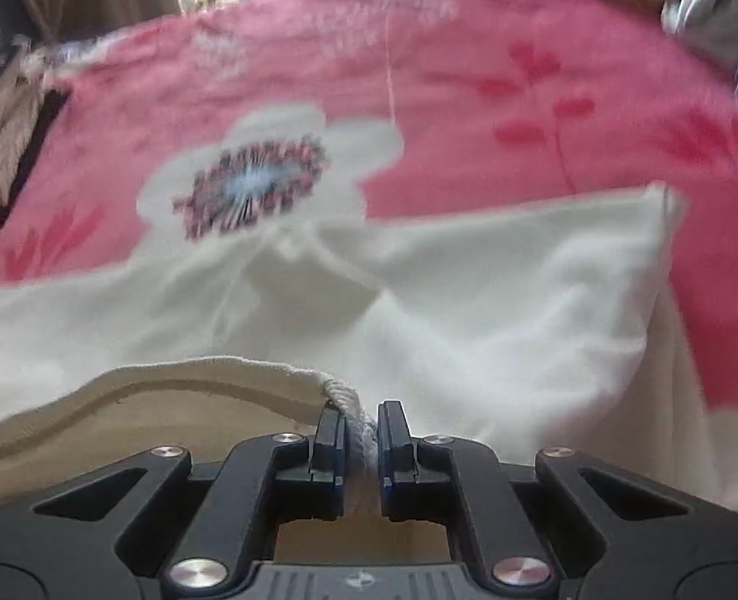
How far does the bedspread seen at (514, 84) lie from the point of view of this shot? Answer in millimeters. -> About 488 mm.
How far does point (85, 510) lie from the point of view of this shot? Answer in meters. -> About 0.072 m.
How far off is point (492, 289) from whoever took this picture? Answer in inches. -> About 11.4 in.
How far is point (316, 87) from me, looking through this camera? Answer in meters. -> About 0.537 m.
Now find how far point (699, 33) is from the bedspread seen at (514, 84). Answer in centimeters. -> About 23.5 cm.
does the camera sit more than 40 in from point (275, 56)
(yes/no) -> No.
